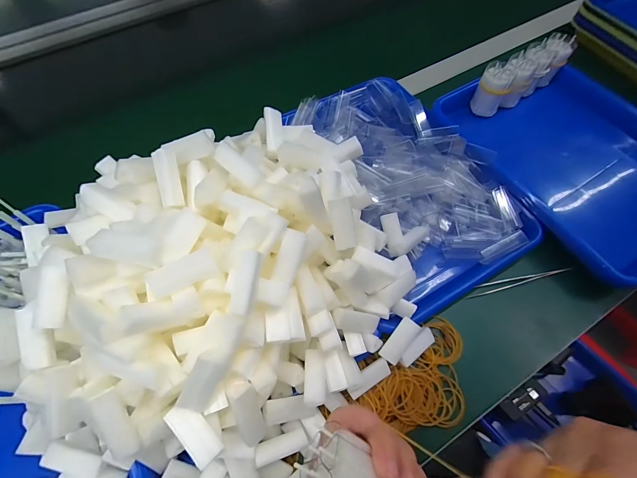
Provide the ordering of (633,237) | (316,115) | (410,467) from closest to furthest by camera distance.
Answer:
(410,467) < (316,115) < (633,237)

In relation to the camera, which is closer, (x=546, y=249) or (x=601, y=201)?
(x=546, y=249)

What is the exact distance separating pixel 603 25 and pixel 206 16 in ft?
5.141

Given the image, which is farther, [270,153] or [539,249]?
[539,249]

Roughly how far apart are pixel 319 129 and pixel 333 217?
20.4cm

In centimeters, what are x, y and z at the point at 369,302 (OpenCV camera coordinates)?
(4.9, 6.2, 30.7)

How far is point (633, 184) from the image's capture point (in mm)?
513

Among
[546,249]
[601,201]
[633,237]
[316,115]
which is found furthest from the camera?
[601,201]

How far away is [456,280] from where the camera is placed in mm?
380

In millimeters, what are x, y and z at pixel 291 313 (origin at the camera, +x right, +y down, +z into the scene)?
(-22, 60, 255)

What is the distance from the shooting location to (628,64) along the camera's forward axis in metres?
0.606

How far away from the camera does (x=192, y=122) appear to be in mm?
1784

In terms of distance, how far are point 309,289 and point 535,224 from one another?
0.992 ft

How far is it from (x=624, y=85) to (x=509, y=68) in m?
0.393

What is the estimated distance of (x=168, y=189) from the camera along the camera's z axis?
0.259 metres

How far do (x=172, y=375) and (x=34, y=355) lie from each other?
0.103m

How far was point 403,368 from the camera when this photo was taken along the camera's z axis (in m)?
0.319

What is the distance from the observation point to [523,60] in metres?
0.453

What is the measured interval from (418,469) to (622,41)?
83.3cm

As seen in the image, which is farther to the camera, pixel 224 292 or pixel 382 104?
pixel 382 104

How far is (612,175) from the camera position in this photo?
53.7cm

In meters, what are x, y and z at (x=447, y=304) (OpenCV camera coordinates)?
(0.145, 0.074, 0.358)

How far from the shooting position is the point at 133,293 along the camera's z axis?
9.23 inches
